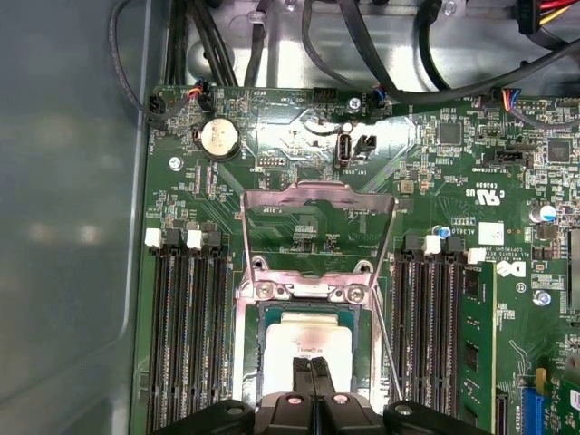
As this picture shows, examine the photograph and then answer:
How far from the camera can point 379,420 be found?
0.317 ft

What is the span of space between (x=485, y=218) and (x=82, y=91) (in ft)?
0.65

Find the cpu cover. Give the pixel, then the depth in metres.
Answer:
(318,194), 0.188 metres

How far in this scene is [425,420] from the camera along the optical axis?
0.09 metres

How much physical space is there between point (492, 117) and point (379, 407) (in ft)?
0.54

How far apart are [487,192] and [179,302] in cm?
17.1

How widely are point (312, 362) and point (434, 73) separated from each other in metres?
0.16

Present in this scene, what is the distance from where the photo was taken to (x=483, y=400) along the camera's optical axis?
156 millimetres

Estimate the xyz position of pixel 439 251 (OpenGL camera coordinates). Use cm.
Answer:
(7.1, -1.4, -17.0)

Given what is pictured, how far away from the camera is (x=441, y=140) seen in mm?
191

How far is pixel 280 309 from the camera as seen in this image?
0.600 feet

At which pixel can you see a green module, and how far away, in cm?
[474, 344], 16.5 cm

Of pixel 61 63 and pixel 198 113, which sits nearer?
pixel 61 63

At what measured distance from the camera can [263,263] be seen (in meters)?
0.19

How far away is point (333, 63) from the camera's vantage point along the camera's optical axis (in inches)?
8.20

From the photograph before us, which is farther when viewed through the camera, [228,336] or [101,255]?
[228,336]

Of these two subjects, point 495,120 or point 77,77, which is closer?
point 77,77

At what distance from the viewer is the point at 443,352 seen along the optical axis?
0.591ft

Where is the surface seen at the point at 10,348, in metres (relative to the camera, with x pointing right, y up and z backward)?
(-0.085, -0.039, -0.108)
